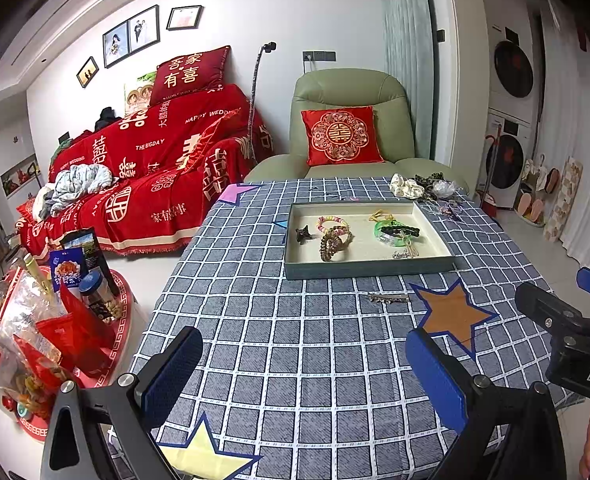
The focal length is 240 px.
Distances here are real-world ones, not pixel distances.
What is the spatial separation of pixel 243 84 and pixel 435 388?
2070mm

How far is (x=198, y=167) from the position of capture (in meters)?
1.22

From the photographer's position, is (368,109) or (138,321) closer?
(138,321)

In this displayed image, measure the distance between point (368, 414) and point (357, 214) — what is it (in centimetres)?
41.9

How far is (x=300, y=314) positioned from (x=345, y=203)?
0.961 ft

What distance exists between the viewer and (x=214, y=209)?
0.62m

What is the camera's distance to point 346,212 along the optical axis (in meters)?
0.54

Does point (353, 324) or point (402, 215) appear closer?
point (353, 324)

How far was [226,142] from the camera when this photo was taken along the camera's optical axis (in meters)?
1.09

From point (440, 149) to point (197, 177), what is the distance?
4.776 feet

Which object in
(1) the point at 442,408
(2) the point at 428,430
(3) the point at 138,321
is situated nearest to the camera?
(1) the point at 442,408

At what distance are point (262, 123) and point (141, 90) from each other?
1160mm

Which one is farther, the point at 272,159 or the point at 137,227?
the point at 137,227

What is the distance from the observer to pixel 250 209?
60.8cm

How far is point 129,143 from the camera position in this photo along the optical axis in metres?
1.56

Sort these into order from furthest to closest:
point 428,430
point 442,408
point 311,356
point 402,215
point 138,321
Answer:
point 138,321 → point 402,215 → point 311,356 → point 428,430 → point 442,408

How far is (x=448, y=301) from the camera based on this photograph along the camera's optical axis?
12.19 inches

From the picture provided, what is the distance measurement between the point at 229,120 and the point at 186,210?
540 mm

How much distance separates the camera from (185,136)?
5.042 ft

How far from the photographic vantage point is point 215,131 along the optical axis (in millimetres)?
1109

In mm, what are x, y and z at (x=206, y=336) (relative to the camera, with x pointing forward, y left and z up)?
(302, 124, -132)

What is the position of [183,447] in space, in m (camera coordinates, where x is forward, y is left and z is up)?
(0.170, 0.126, -0.220)

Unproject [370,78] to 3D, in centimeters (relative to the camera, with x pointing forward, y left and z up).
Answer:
(124.6, -46.5, 103.7)
